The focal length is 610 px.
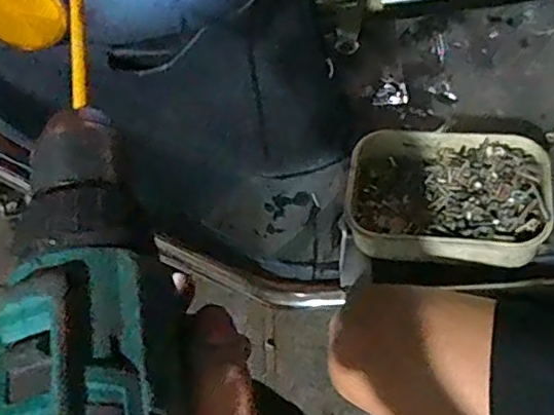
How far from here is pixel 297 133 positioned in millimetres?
618

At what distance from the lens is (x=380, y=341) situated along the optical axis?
454 mm

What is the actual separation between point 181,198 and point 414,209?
228mm

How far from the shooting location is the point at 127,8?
1.203ft

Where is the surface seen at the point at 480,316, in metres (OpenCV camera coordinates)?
(0.155, 0.083, 0.460)

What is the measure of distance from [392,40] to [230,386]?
630 mm

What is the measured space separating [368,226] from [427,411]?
0.206m

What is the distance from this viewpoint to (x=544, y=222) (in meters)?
0.527

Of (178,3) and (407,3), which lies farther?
(407,3)

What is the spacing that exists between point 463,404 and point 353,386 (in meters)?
0.081

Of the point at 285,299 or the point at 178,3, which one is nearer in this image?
the point at 178,3

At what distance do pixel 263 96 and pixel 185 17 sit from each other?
0.149m

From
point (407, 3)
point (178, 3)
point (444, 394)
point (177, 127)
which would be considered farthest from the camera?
point (407, 3)

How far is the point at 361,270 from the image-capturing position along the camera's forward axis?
0.598m

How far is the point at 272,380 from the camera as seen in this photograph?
0.847 meters

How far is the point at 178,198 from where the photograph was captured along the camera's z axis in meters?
0.537

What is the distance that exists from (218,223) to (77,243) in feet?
1.185

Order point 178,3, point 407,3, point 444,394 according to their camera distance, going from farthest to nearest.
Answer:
point 407,3
point 444,394
point 178,3

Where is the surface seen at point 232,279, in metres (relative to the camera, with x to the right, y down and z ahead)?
(-0.039, 0.064, 0.540)

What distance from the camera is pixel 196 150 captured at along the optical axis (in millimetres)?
561

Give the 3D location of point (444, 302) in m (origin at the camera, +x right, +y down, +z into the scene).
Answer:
(0.130, 0.074, 0.470)

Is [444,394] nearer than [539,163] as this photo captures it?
Yes

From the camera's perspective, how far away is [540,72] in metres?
0.683
